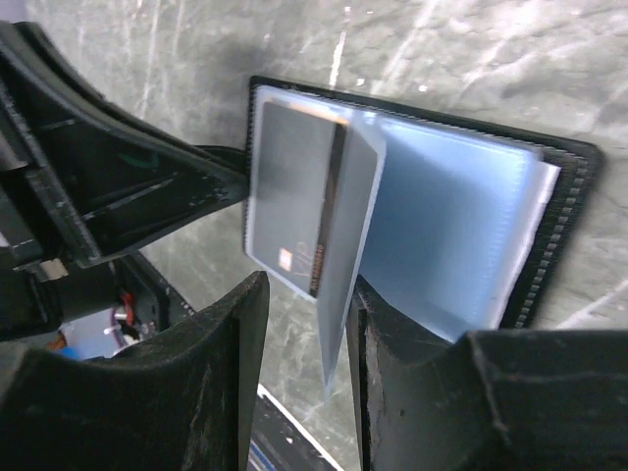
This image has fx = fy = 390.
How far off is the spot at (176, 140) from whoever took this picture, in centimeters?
18.6 centimeters
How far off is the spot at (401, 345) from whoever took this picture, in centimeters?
7.5 centimeters
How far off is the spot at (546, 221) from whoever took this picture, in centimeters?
11.9 centimeters
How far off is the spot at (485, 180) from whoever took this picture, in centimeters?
12.6 centimeters
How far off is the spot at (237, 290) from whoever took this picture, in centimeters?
12.3 centimeters
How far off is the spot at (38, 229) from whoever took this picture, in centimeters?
16.0 centimeters
